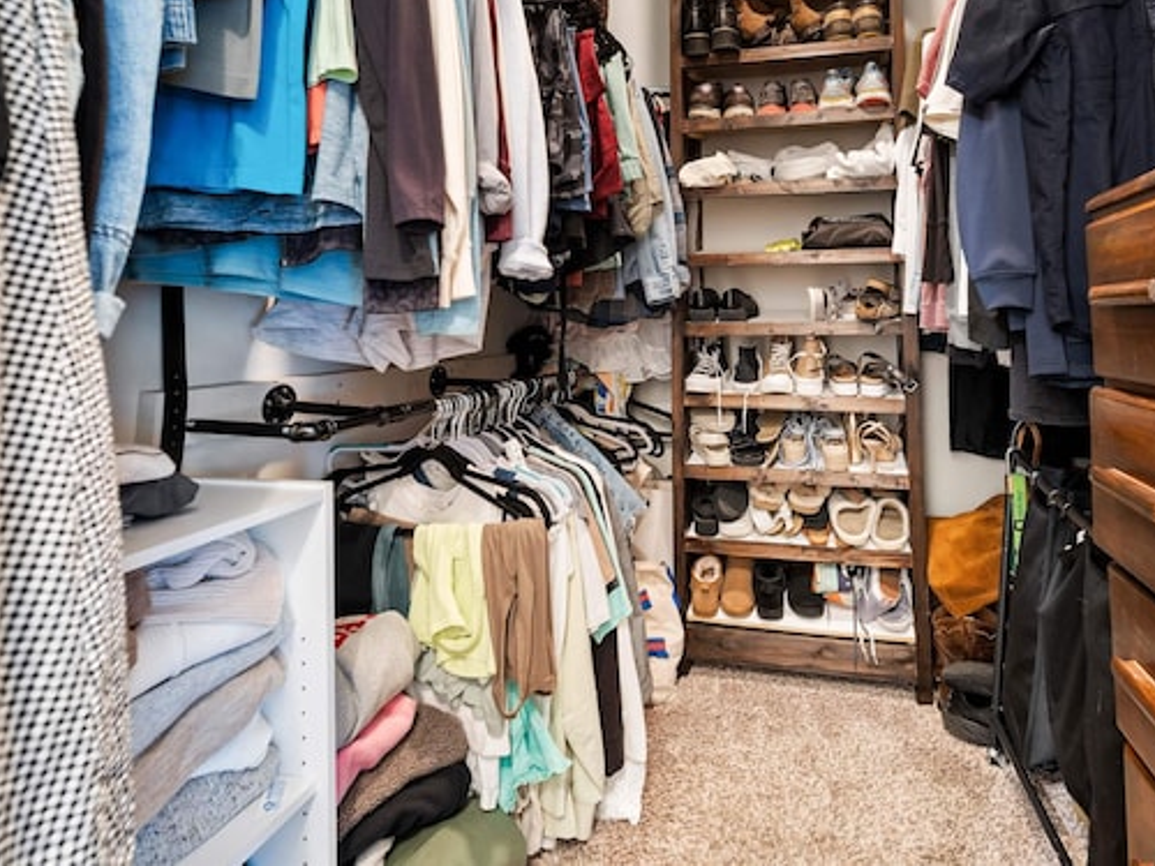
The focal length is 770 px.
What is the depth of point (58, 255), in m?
0.604
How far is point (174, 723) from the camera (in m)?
0.864
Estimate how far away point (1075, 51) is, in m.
1.129
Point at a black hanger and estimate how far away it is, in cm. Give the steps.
Location: (419, 463)
Edge pixels: (331, 474), (534, 511)
Size in the image = √((534 - 331)² + (511 - 474)²) = 206 px
Real size ≈ 38.0 cm
Distance = focal length · real size / size in the image = 770 · 38.0 / 206 = 142.0 cm
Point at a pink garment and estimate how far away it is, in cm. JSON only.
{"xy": [939, 40], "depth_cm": 145.3}
